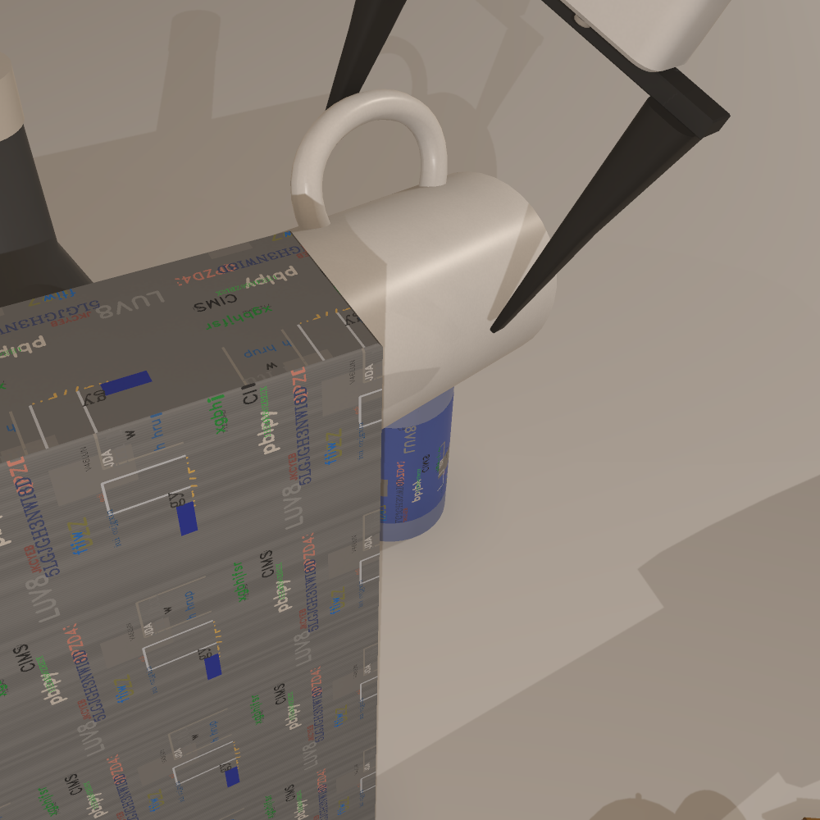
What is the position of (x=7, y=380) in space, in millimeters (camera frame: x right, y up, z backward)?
(-85, 6, -221)

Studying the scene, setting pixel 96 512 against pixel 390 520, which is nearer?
pixel 96 512

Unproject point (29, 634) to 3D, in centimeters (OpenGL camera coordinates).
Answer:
(-8.6, -5.1, -23.7)

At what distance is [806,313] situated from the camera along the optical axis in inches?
28.54

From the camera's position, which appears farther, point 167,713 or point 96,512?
point 167,713

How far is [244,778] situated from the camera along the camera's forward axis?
32.5 centimetres

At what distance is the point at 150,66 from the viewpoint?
96.7 cm

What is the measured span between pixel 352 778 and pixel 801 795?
22.6 centimetres

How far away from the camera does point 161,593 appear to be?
9.85 inches

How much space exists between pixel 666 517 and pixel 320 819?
0.952ft

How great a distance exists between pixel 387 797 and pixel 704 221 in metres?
0.52

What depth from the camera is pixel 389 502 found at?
0.55 m

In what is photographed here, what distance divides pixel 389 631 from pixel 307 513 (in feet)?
0.92

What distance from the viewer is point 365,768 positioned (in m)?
0.36

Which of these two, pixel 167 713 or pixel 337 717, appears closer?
pixel 167 713

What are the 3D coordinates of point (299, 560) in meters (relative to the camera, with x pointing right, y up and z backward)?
(-0.028, -0.038, -0.269)

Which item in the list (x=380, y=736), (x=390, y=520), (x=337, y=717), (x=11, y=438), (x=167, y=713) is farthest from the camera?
(x=390, y=520)

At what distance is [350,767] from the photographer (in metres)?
0.35

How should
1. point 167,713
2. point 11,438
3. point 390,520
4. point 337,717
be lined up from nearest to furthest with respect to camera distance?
point 11,438
point 167,713
point 337,717
point 390,520

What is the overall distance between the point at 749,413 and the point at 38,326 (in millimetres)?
508

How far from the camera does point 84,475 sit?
0.706 feet

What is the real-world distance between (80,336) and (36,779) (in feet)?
0.40

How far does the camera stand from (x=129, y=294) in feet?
0.80
